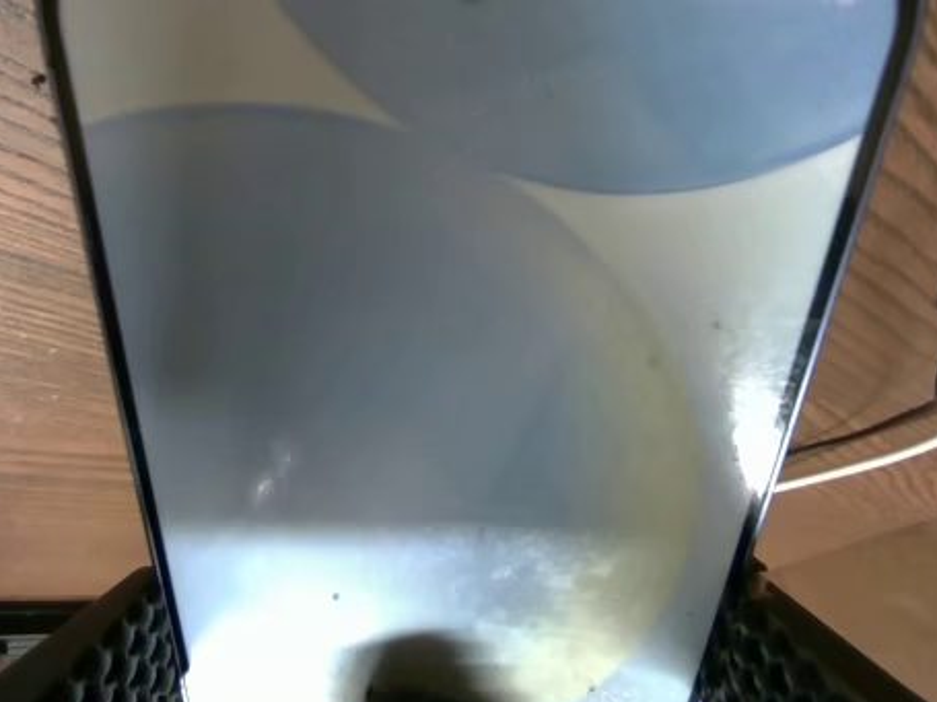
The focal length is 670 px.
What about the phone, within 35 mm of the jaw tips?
no
